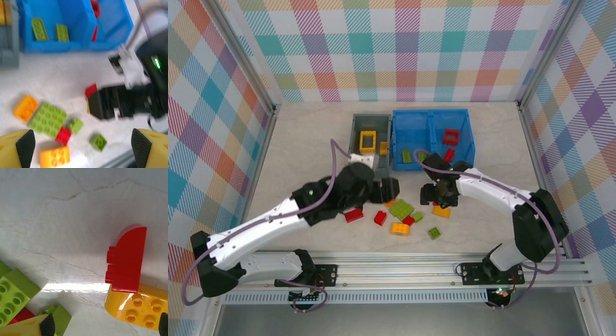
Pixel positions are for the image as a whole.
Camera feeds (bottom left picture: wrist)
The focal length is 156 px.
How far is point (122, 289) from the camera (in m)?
0.113
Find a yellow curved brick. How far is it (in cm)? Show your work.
Location: (143, 306)
Edge pixels: (135, 324), (147, 285)
Size in pixels = sqrt((147 - 135)^2 + (324 - 285)^2) = 41 px
Actual size ≈ 3.5 cm
Distance = focal length * actual size / size in pixels = 156 * 3.5 / 41 = 13.3 cm
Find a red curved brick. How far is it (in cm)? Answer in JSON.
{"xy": [126, 260], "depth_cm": 10.7}
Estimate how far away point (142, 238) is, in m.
0.101
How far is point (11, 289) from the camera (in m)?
0.137
